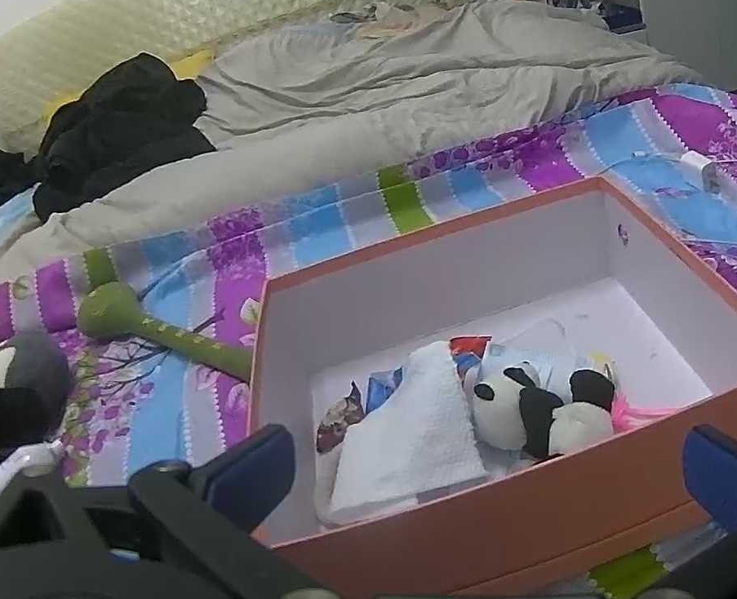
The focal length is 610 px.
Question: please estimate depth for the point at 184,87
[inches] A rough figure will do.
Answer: 50

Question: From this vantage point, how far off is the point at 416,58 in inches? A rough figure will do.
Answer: 45

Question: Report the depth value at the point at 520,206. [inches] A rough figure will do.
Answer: 22

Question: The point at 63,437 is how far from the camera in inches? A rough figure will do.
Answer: 26

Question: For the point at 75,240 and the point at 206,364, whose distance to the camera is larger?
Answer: point at 75,240

